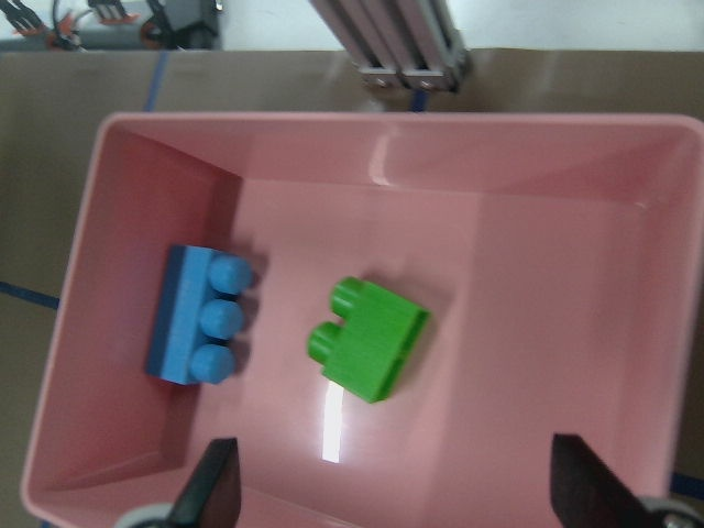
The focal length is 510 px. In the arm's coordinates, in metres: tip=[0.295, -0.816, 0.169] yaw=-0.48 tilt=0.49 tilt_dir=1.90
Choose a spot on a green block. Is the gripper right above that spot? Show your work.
Green block: pixel (367, 337)
Spot straight below the gripper: (474, 414)
Error right in the image ≈ -0.053 m
Error up in the image ≈ 0.046 m
Image right, in the arm's axes = (cos(yaw), sin(yaw)) = (cos(-0.48), sin(-0.48)) = (0.887, -0.462)
Image up, in the arm's axes = (-sin(yaw), cos(yaw)) = (0.462, 0.887)
Move = error right · image right + error up · image up = -0.053 · (0.887, -0.462) + 0.046 · (0.462, 0.887) = (-0.026, 0.065) m
Target = tip + move = (0.295, -0.816) + (-0.026, 0.065) = (0.269, -0.751) m
Distance to move = √((-0.026)² + 0.065²) = 0.070 m
Lined up (within 0.02 m)? 0.070 ≥ 0.02, so no
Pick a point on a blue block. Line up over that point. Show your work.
Blue block: pixel (199, 318)
Spot straight below the gripper: (474, 414)
Error right in the image ≈ -0.178 m
Error up in the image ≈ 0.065 m
Image right, in the arm's axes = (cos(yaw), sin(yaw)) = (cos(-0.48), sin(-0.48)) = (0.887, -0.462)
Image up, in the arm's axes = (-sin(yaw), cos(yaw)) = (0.462, 0.887)
Move = error right · image right + error up · image up = -0.178 · (0.887, -0.462) + 0.065 · (0.462, 0.887) = (-0.128, 0.140) m
Target = tip + move = (0.295, -0.816) + (-0.128, 0.140) = (0.167, -0.676) m
Distance to move = √((-0.128)² + 0.140²) = 0.190 m
Lined up to begin with (within 0.02 m)? 0.190 ≥ 0.02, so no
